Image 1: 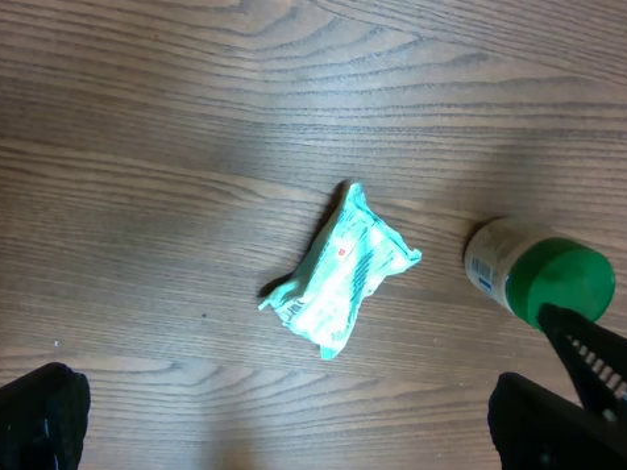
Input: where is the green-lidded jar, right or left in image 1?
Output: right
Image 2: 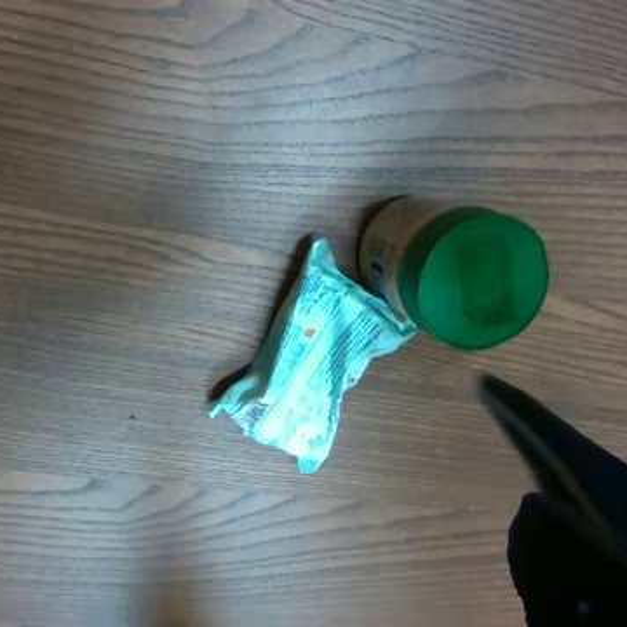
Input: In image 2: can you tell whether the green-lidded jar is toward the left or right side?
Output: right
